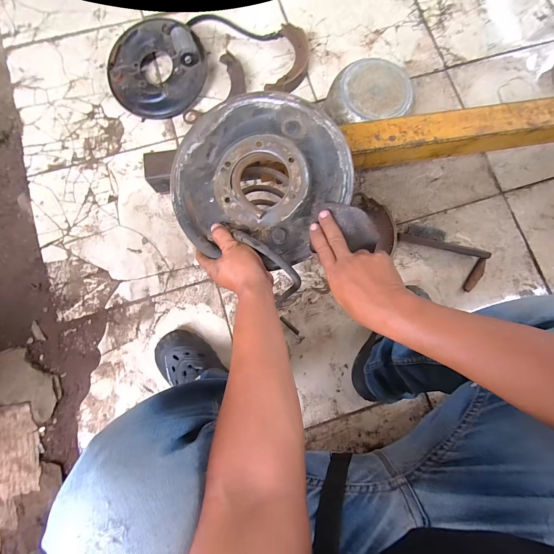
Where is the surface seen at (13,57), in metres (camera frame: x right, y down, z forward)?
(-0.724, -0.603, 0.755)

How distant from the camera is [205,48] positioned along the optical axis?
0.771 meters

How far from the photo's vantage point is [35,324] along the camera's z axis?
664mm

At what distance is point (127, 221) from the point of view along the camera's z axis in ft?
2.319

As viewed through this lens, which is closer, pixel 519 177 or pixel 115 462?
pixel 115 462

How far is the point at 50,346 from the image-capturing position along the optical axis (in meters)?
0.658

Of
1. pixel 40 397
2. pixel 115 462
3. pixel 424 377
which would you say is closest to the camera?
pixel 115 462

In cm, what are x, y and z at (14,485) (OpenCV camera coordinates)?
(-55.7, 44.3, 58.2)

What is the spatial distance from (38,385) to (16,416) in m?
0.073

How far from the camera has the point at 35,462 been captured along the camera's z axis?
60.0 cm

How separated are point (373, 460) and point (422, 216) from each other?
605 millimetres

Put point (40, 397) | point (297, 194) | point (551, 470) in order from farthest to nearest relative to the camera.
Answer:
point (40, 397) > point (297, 194) > point (551, 470)

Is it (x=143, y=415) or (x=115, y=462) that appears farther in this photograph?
(x=143, y=415)

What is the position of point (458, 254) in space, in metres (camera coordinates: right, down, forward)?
(0.469, -0.059, 0.710)

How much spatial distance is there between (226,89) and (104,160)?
38.0 cm

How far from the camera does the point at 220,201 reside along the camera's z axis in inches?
16.58

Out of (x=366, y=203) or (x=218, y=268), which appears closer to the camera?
(x=218, y=268)

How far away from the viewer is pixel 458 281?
699mm

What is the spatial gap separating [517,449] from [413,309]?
0.578ft

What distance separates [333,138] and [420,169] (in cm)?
47.5

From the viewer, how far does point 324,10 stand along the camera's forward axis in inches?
31.53

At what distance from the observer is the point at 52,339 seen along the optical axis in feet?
2.172

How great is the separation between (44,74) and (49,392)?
828mm
